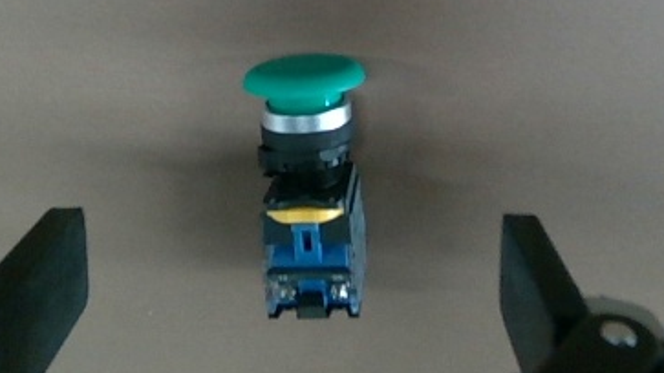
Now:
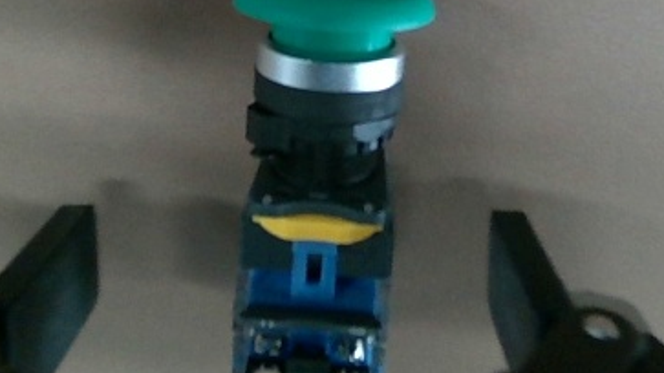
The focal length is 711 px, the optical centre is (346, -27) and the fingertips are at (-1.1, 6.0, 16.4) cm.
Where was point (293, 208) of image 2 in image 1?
[289, 204]
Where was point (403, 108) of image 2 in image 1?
[355, 136]
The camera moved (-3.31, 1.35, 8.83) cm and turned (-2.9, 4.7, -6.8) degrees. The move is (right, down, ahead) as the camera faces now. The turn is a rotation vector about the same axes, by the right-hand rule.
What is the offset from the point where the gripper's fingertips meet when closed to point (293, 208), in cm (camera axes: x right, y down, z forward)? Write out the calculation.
In image 1: (289, 204)
Lens distortion: small
With the camera's turn undone = (289, 204) rotated by (2.9, -4.7, 6.8) degrees = (206, 156)
Disparity in x = 206 − 293 = -87 px
Pixels from centre = 206 − 346 = -140 px
Depth = (focal length × move right − pixels from centre × move ahead) ÷ disparity = (711 × (-3.31) − (-140) × 8.83) ÷ (-87) = (-2353.41 − (-1236.2)) ÷ (-87) = -1117.21 ÷ (-87) = 12.8 cm
Right of the camera = (x − centre x) × depth ÷ focal length = (293 − 346) × 12.8 ÷ 711 = -1.0 cm
Down from the camera = (y − centre y) × depth ÷ focal length = (208 − (-27)) × 12.8 ÷ 711 = 4.2 cm
Offset = (right, down, depth) − fingertips = (-1.0, 4.2, 12.8) − (-1.1, 6.0, 16.4) = (0.1, -1.8, -3.6) cm
Is that point where the fingertips would close? no
